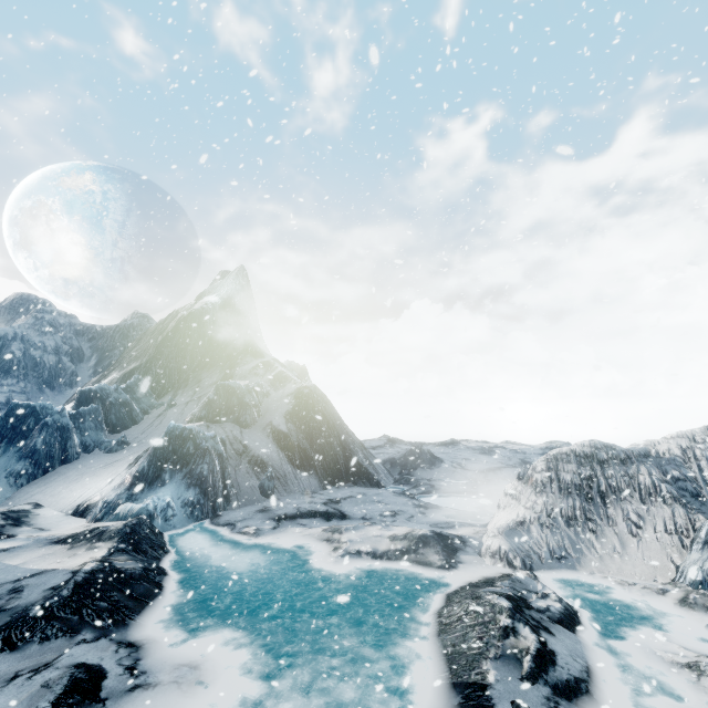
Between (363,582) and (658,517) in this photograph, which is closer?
(363,582)

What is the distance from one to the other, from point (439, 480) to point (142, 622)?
1286 inches

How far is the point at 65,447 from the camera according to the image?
96.4 feet

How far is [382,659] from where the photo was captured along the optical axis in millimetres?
9383

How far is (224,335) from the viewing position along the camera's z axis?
52.4m

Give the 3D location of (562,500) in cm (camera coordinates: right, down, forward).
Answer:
(1047, 736, 1777)

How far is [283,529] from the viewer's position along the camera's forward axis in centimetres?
2023

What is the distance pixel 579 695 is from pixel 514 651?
1369mm

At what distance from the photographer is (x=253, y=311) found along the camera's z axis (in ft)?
204

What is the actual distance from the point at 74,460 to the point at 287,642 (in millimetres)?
28651

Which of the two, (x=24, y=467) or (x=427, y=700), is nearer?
(x=427, y=700)

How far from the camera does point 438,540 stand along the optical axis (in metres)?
16.8

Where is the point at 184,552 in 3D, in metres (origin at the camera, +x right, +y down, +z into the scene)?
(-8.31, 9.72, 17.33)

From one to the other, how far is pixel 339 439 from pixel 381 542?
1981cm

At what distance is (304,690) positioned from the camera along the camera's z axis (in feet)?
27.1

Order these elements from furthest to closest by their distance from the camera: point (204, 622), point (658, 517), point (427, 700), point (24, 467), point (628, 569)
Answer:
1. point (24, 467)
2. point (658, 517)
3. point (628, 569)
4. point (204, 622)
5. point (427, 700)

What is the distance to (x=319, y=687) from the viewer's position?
838 centimetres

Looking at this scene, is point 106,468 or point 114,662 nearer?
point 114,662

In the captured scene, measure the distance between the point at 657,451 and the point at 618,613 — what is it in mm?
10901

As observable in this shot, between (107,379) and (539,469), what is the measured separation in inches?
1856

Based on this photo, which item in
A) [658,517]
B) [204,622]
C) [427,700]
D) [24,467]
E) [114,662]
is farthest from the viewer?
[24,467]

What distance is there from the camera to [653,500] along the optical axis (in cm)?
1656

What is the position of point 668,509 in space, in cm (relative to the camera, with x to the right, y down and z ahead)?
(1425, 704, 1603)
